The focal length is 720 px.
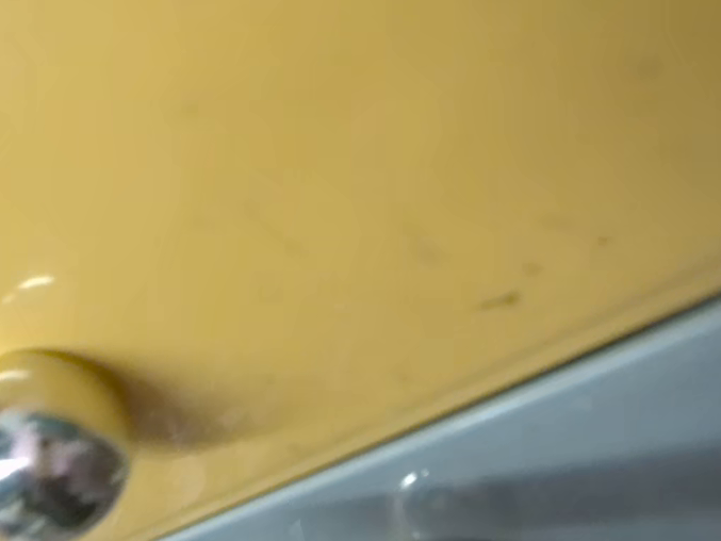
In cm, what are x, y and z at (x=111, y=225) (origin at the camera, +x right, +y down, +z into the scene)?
(-2.1, -0.4, 5.8)

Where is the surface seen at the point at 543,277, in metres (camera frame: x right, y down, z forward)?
(0.014, 0.001, 0.065)

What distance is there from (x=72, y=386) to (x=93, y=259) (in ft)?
0.071

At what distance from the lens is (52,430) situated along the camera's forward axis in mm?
74

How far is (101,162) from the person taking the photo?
5.3 cm

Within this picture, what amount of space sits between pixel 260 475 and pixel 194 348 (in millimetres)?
38

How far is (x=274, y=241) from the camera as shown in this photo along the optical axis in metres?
0.060

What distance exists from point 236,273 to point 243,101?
0.019 m

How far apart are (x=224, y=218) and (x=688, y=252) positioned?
3.6 centimetres

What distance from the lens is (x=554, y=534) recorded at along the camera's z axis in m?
0.122

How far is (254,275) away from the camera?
6.4cm

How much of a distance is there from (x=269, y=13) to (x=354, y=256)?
23 mm

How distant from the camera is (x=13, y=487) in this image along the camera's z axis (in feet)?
0.239

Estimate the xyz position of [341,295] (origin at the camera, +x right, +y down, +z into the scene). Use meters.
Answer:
(-0.002, 0.002, 0.067)

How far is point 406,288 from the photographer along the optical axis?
0.066 metres

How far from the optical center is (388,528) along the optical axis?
0.400 feet

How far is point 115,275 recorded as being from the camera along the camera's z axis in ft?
0.211
